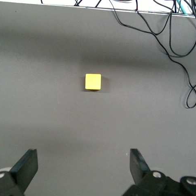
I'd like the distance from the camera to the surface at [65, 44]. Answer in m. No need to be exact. About 0.56 m.
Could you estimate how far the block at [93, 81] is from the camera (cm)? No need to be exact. 52 cm.
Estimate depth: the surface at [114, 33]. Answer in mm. 560 mm from the camera.
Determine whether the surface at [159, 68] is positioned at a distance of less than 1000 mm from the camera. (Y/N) Y.
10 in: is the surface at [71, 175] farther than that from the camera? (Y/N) Y.
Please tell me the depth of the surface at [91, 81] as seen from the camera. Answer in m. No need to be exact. The camera is 0.52 m from the surface at [91, 81].
